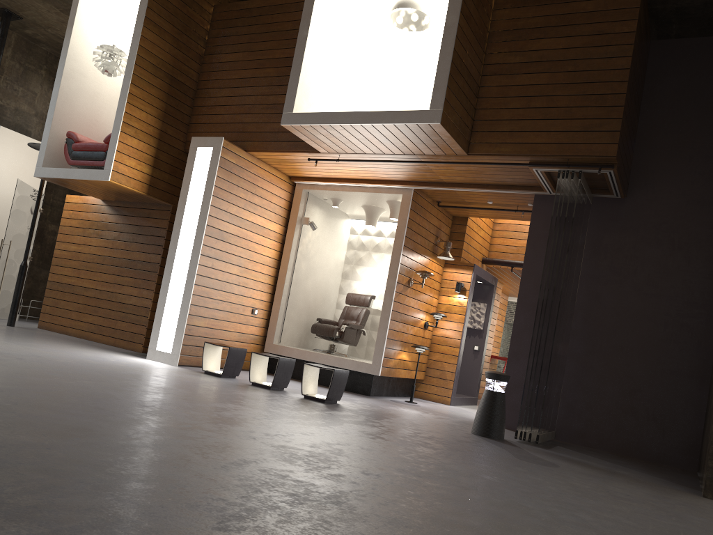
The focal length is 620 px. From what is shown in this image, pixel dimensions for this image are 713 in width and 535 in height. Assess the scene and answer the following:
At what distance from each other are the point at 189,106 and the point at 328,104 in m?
2.60

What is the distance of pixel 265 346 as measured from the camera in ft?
31.3

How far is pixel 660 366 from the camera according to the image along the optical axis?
23.3 feet

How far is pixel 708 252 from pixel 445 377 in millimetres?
4273

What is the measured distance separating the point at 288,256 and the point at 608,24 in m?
5.31

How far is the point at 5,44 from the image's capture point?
10.4 meters

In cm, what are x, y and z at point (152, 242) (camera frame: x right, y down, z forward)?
(-304, -83, 922)

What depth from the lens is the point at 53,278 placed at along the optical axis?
10.2 m

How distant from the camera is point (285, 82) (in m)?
8.49

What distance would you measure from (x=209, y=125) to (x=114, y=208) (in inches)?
83.4

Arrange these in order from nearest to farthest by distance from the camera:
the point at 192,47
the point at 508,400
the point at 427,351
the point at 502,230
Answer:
the point at 508,400 < the point at 192,47 < the point at 427,351 < the point at 502,230

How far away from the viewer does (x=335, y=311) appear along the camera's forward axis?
36.1ft

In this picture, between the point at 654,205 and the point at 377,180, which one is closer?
the point at 654,205

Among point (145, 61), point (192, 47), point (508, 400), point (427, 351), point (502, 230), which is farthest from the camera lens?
point (502, 230)

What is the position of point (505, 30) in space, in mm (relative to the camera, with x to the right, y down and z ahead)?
(1715, -3069, 7082)

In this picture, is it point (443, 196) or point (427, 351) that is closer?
point (443, 196)

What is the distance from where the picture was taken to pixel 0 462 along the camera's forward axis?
2485 mm

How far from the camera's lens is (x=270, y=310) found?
9608 millimetres

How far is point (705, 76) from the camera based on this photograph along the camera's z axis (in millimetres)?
7333

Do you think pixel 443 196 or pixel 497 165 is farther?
pixel 443 196

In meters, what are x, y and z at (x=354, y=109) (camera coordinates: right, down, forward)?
(-0.03, -2.56, 8.34)

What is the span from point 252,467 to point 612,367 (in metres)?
5.48

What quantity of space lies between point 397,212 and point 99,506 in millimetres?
7600
